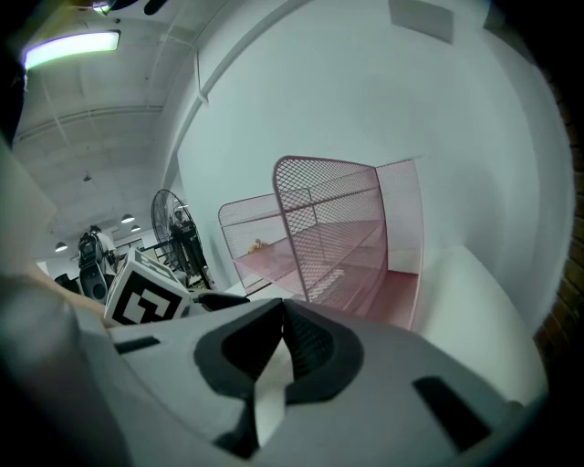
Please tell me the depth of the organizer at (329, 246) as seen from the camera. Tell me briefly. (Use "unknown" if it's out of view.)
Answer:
The depth of the organizer at (329, 246) is 5.8 inches.
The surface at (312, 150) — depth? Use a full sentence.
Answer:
The range from the camera to the surface at (312, 150) is 19.0 inches.
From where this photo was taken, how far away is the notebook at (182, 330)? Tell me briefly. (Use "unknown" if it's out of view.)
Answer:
unknown
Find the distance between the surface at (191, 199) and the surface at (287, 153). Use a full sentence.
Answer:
The direct distance between the surface at (191, 199) and the surface at (287, 153) works out to 55.6 inches.
